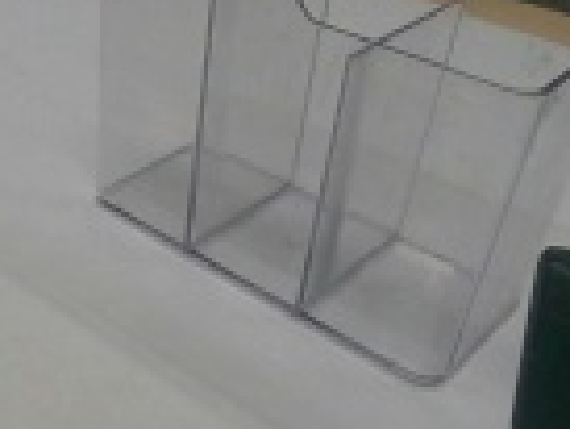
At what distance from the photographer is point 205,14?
0.238 m

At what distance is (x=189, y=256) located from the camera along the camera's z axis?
0.282 m

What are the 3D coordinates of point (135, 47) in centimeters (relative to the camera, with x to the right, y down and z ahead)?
(-4.3, -4.8, 25.9)

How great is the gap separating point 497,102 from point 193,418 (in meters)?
0.101

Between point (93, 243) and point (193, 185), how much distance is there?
39mm

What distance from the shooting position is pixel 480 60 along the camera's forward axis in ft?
0.877

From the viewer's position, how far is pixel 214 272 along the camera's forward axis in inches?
10.91

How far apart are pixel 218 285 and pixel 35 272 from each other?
0.179ft

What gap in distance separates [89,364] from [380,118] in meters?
0.096

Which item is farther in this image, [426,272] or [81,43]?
[81,43]

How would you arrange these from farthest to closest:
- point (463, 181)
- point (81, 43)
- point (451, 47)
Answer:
point (81, 43) > point (451, 47) > point (463, 181)

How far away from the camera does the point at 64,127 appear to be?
33.9cm

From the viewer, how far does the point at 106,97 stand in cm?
27.5

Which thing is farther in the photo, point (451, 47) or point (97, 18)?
point (97, 18)

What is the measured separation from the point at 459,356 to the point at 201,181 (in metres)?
0.084

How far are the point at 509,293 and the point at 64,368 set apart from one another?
0.124 m

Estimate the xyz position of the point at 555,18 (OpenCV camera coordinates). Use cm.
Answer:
(6.6, -4.9, 25.2)

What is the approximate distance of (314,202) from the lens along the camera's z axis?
242mm

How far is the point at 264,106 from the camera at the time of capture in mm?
239

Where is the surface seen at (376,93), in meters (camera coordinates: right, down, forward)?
(0.019, -0.028, 0.218)

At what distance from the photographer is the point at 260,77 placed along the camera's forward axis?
0.235 m

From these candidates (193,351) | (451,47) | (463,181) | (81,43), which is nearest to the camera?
(463,181)
